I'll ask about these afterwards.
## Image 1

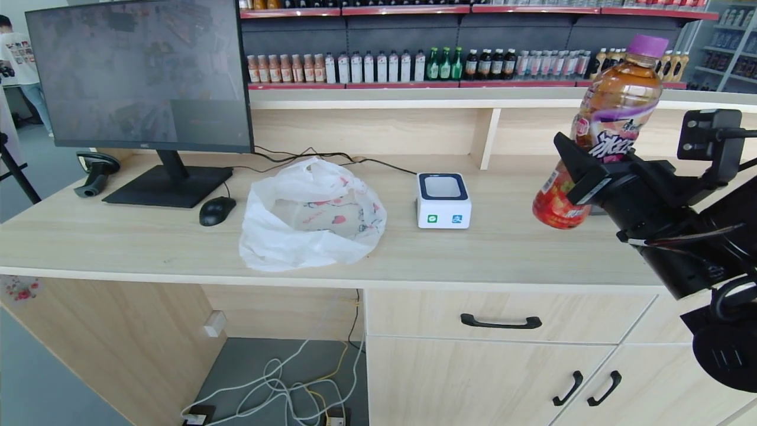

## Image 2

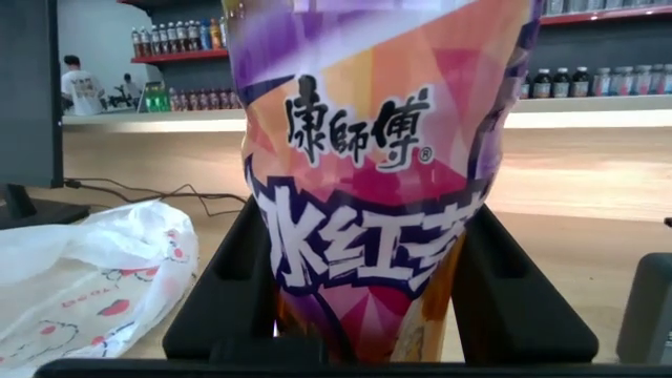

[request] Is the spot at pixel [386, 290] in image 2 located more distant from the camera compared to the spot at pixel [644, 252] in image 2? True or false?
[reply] False
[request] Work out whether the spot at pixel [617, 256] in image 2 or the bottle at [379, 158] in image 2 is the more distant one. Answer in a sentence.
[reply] The more distant is the spot at pixel [617, 256] in image 2.
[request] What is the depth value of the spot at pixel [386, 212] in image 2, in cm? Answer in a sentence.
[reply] The spot at pixel [386, 212] in image 2 sits about 6.8 centimeters away.
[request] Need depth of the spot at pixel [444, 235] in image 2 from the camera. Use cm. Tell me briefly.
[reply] Looks like 7.4 centimeters.
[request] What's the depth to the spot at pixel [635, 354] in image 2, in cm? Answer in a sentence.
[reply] I'd estimate 27.0 centimeters.
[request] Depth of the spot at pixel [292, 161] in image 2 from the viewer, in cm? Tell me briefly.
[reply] 6.7 centimeters or so.
